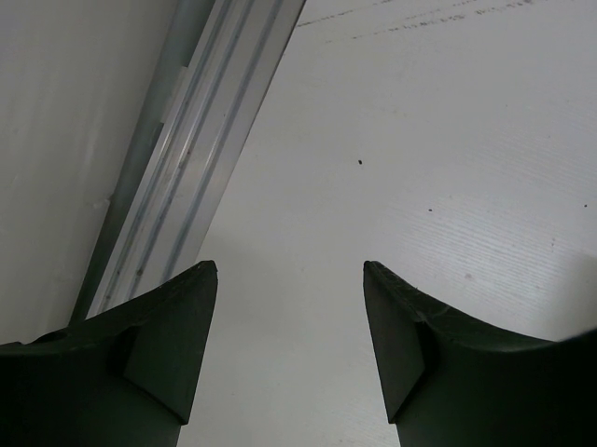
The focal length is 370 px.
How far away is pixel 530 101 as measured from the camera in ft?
1.120

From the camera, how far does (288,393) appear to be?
348mm

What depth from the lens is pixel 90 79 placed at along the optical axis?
346 mm

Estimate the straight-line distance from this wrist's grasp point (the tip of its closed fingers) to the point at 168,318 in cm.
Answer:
6.0

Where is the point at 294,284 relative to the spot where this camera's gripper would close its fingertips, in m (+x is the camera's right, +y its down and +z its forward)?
(-0.001, 0.038, 0.204)

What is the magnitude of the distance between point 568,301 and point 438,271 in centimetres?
11.8

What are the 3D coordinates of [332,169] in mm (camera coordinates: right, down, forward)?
(31, -57, 357)

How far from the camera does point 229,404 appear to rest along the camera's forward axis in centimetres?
35.4

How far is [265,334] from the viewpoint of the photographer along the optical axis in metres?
0.354

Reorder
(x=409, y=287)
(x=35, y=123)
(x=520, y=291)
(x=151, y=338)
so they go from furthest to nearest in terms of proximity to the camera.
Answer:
1. (x=520, y=291)
2. (x=35, y=123)
3. (x=409, y=287)
4. (x=151, y=338)

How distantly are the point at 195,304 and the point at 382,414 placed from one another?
0.285 metres

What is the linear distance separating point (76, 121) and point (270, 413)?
334 millimetres

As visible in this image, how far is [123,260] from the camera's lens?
41.2 cm

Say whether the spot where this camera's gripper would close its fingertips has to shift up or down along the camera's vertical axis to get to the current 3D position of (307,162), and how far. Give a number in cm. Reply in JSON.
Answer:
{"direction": "up", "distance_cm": 8.1}

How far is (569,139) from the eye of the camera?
0.336 metres

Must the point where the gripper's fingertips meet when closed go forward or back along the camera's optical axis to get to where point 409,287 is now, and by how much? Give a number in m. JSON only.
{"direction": "back", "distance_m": 0.040}

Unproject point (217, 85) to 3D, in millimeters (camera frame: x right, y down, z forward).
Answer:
(-90, -156, 393)

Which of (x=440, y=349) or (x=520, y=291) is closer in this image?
(x=440, y=349)

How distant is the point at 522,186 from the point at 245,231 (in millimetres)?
266

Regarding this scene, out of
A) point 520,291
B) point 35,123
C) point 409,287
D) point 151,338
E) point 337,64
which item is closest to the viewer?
point 151,338

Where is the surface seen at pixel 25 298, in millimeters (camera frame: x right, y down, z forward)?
(-271, 69, 355)

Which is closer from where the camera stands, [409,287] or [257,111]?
[409,287]

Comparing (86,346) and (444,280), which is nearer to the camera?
(86,346)

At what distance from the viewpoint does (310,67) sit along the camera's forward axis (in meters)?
0.365

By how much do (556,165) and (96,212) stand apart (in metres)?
0.485

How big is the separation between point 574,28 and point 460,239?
0.743 feet

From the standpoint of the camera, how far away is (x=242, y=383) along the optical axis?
1.160 feet
